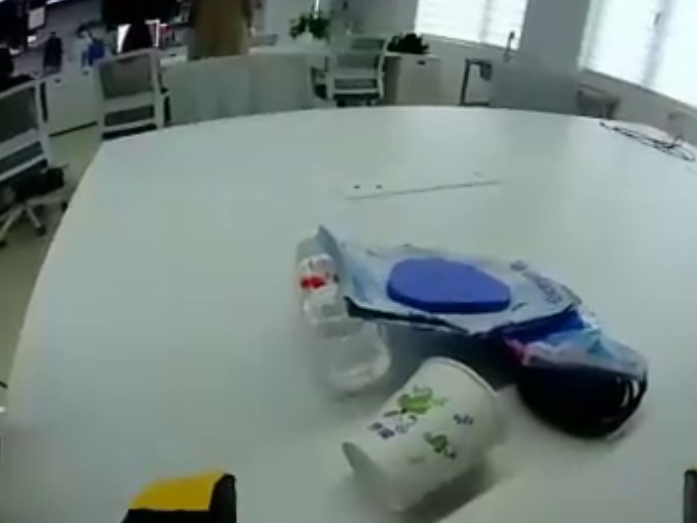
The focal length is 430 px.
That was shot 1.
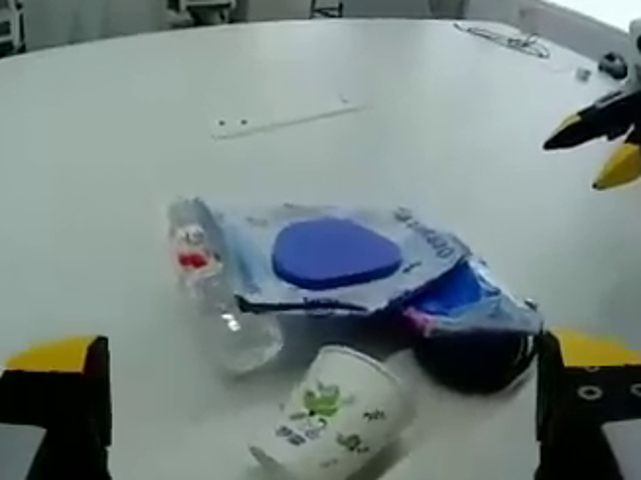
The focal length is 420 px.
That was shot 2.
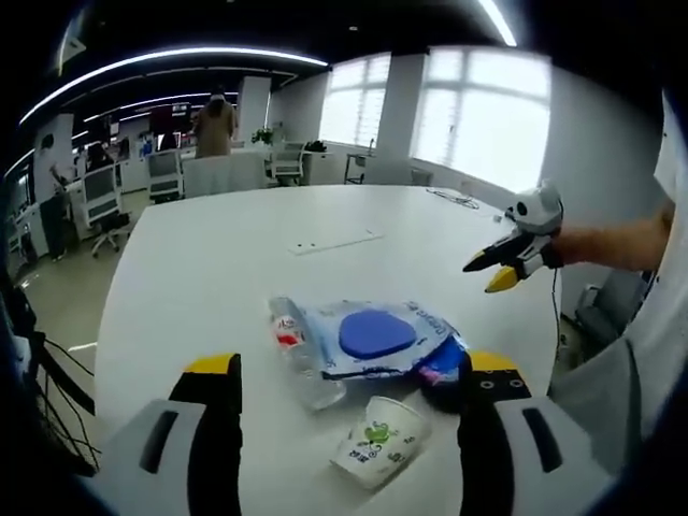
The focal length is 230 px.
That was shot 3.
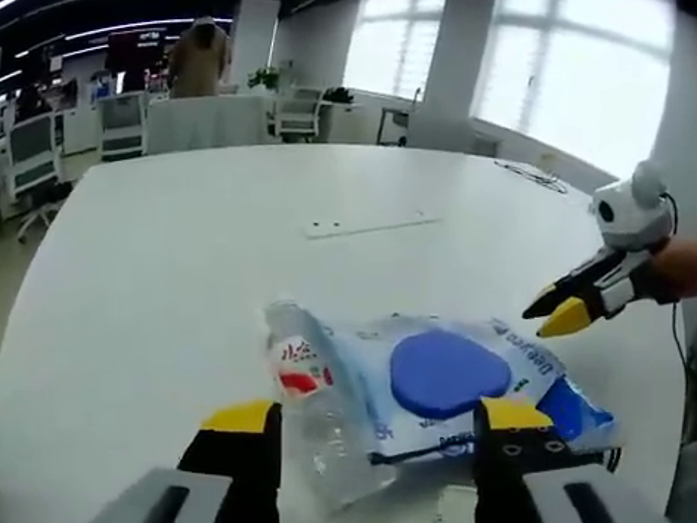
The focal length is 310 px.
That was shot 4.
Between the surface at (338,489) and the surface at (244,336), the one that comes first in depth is the surface at (338,489).
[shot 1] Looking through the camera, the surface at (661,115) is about 77.5 inches away.
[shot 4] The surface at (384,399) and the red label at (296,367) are 2.4 inches apart.
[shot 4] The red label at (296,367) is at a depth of 7.5 inches.
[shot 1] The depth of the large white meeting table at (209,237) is 20.1 inches.
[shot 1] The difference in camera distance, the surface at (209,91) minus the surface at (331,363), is 31.2 inches.
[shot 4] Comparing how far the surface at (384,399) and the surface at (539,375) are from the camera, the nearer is the surface at (384,399).
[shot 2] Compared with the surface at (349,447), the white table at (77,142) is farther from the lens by 11.0 inches.
